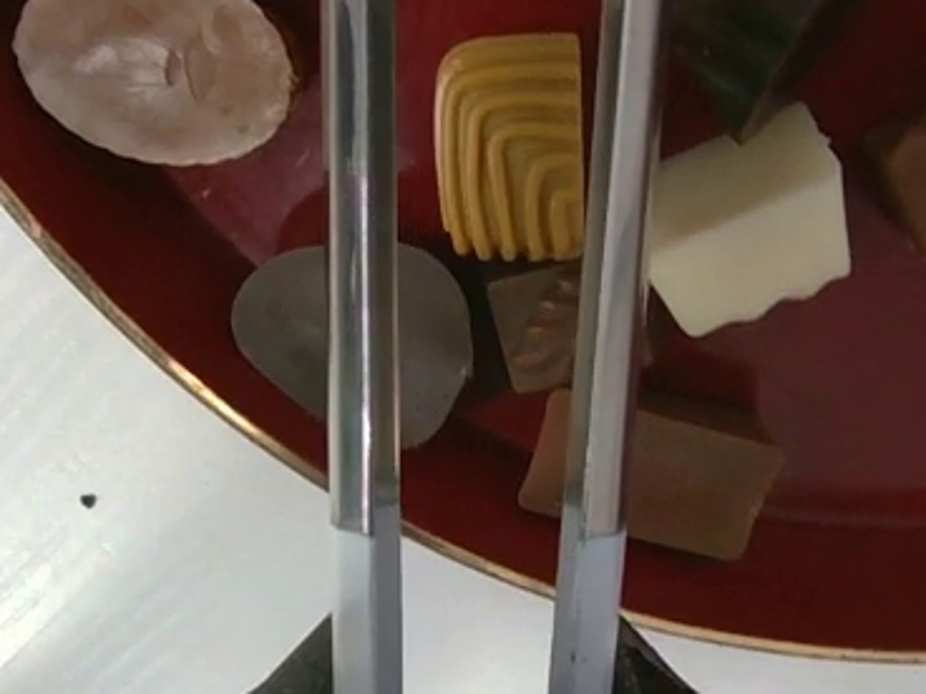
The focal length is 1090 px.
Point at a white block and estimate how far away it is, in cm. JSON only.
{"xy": [746, 227], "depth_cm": 13.6}
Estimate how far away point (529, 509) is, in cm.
16.8
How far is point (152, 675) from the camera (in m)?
0.21
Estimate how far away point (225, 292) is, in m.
0.16
